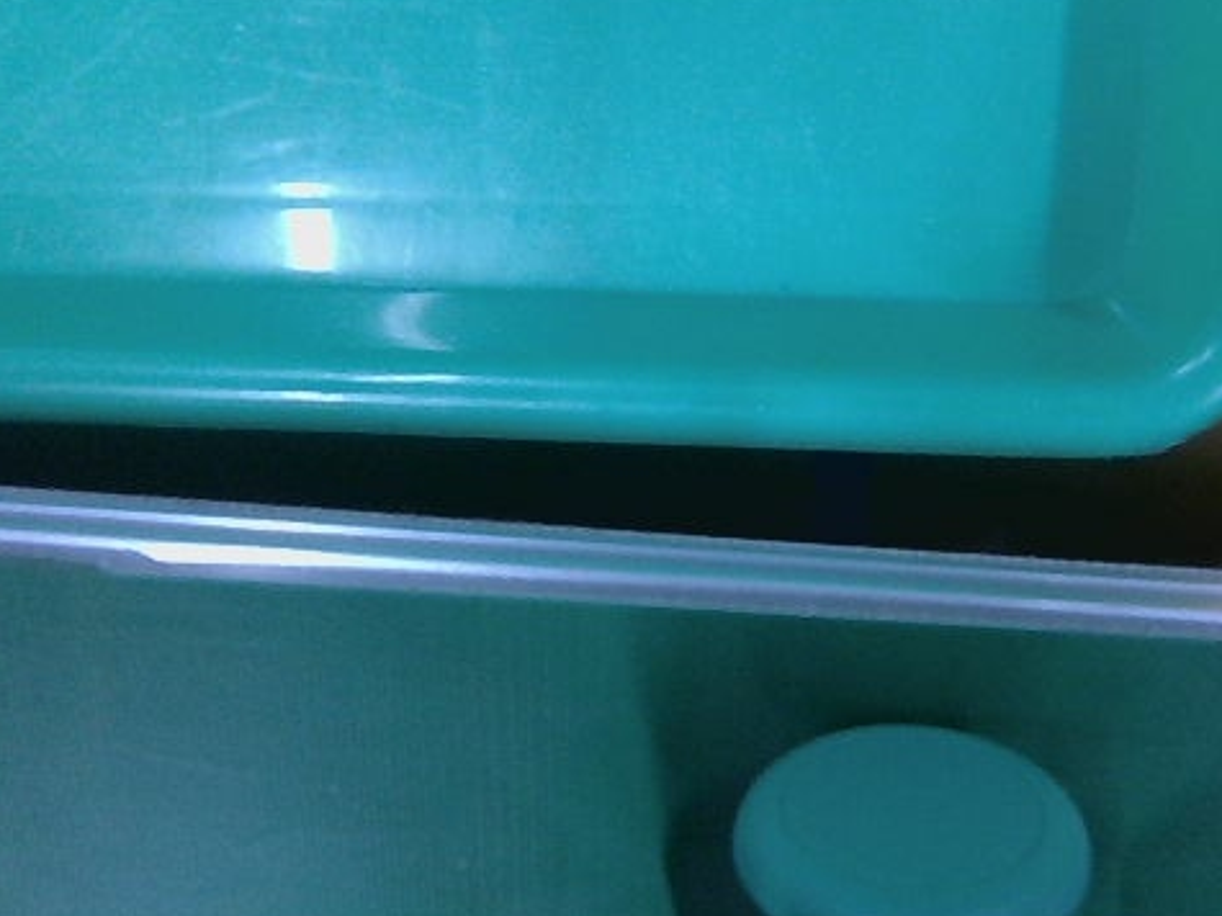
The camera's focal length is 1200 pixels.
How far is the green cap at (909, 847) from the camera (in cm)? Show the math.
Real size ≈ 4.1 cm
Opposite edges: (734, 847), (1089, 847)
Size in pixels = 1089 - 734 = 355 px
Depth = focal length × real size / size in pixels = 1200 × 4.1 / 355 = 13.9 cm
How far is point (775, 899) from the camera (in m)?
0.13
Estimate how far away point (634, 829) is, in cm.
15.1
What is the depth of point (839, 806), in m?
0.14
